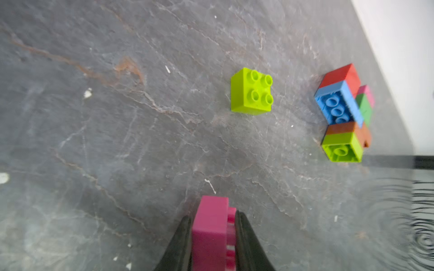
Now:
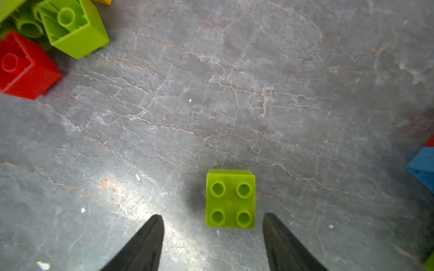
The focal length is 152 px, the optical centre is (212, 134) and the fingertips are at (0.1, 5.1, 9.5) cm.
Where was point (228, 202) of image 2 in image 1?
[260, 87]
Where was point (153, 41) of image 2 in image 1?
out of view
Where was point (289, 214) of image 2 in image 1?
[275, 117]
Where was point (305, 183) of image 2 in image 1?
[281, 98]
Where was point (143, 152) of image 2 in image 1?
[173, 45]
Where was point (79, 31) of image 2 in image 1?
out of view
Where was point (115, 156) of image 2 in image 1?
[140, 39]
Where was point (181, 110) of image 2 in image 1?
[209, 21]
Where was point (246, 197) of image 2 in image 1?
[270, 85]
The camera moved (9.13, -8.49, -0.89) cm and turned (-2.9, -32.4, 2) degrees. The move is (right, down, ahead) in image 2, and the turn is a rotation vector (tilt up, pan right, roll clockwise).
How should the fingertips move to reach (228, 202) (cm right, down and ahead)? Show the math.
Same point in image 1: (260, 87)
Lens distortion: small
With the camera's turn undone = (260, 87) rotated by (2.9, 32.4, -2) degrees = (393, 49)
Parallax in x = 393 - 228 = 165 px
Pixels from centre = 393 - 212 = 181 px
Depth = (focal length * move right - pixels from centre * move ahead) / parallax = (152 * 9.13 - 181 * (-0.89)) / 165 = (1387.76 - (-161.09)) / 165 = 1548.85 / 165 = 9.4 cm
Right of the camera: about 1.0 cm
Down from the camera: about 3.9 cm
From the fingertips = (right, down, depth) - fingertips = (1.0, 3.9, 9.4) - (0.1, 5.1, 9.5) = (0.9, -1.2, -0.1) cm
Is that point where the fingertips would close? maybe
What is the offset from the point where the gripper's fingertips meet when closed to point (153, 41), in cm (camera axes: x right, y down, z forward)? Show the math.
Same point in image 1: out of view, so can't triangulate
Depth by eye: about 12.7 cm
Right of the camera: about -5.0 cm
Down from the camera: about -7.3 cm
From the fingertips = (right, down, depth) - fingertips = (-5.0, -7.3, 12.7) - (0.1, 5.1, 9.5) = (-5.1, -12.4, 3.2) cm
Is that point where the fingertips would close? no
